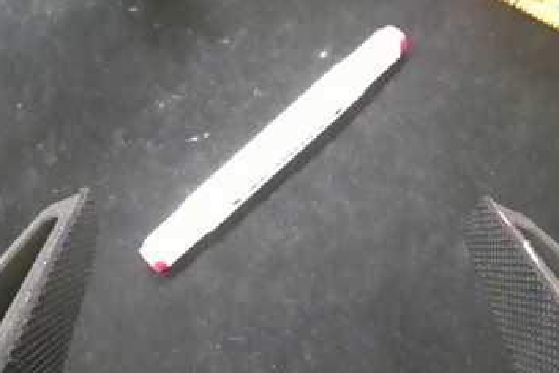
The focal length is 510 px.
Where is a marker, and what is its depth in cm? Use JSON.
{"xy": [340, 87], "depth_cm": 22.3}
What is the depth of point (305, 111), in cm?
22.2
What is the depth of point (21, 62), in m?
0.294
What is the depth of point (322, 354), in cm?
19.6
